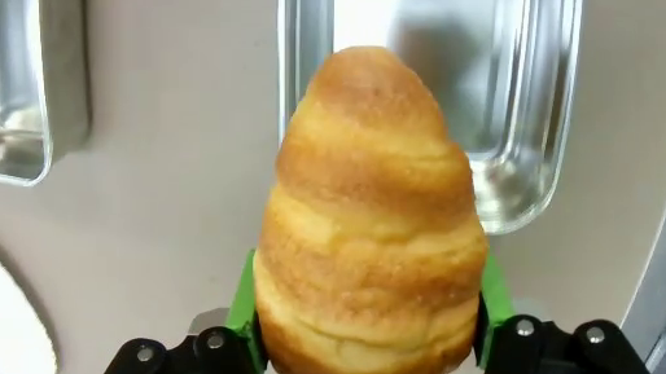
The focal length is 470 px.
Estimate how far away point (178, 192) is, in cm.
28.8
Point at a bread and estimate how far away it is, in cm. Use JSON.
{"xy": [372, 254], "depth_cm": 9.6}
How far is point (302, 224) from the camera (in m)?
0.100
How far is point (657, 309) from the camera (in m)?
1.246
